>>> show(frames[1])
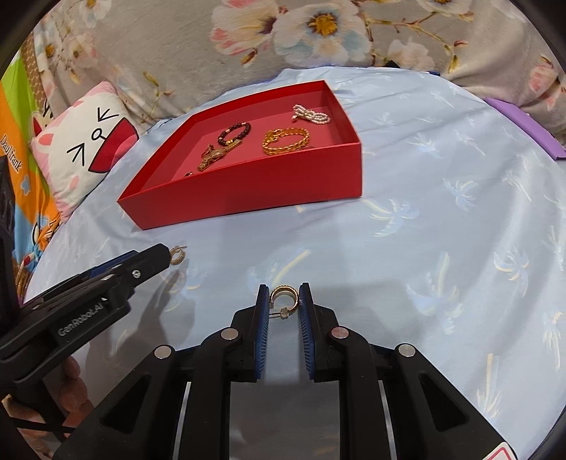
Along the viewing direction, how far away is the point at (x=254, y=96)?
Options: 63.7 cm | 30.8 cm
30.8 cm
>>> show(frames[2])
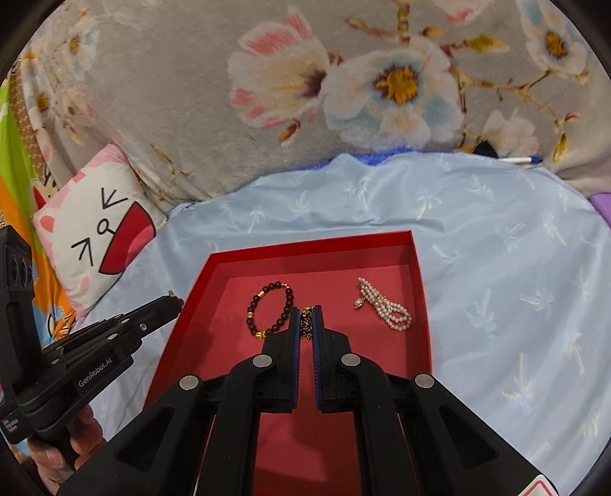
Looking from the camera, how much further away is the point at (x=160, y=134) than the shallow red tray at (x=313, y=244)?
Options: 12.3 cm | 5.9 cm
12.3 cm
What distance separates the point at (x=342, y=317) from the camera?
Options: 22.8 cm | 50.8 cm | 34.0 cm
22.8 cm
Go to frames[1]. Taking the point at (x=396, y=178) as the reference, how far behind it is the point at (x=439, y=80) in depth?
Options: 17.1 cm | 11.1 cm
11.1 cm
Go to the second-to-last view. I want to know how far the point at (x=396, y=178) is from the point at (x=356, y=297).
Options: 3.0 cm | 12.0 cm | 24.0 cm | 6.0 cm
12.0 cm
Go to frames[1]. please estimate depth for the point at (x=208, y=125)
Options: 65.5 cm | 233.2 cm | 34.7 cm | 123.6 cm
34.7 cm
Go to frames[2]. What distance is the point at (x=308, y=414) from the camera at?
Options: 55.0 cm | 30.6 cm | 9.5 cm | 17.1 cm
17.1 cm
